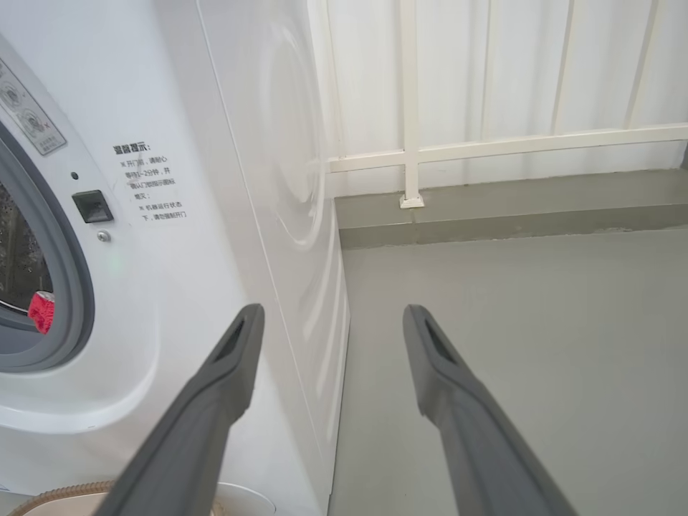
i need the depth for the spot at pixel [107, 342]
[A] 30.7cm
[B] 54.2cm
A
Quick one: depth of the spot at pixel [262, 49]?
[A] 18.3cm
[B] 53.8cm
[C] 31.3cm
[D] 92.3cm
C
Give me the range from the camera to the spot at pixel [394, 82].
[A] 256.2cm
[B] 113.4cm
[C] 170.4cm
B
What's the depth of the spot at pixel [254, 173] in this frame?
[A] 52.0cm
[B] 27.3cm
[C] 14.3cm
B
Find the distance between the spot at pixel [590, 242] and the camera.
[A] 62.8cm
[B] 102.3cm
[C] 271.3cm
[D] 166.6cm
B
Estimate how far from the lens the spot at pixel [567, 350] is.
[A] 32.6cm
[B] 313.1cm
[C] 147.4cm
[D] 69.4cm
D
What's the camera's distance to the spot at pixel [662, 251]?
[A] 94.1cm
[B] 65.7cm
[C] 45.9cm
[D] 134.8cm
A
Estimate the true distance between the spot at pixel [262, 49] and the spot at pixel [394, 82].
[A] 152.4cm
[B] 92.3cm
B
